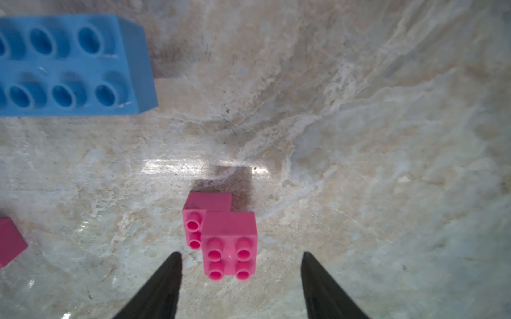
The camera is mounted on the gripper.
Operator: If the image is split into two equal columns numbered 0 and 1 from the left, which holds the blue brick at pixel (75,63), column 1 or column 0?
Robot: column 0
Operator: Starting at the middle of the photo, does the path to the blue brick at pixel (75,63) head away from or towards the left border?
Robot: towards
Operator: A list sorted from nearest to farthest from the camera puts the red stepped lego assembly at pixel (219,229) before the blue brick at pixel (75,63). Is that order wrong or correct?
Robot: wrong
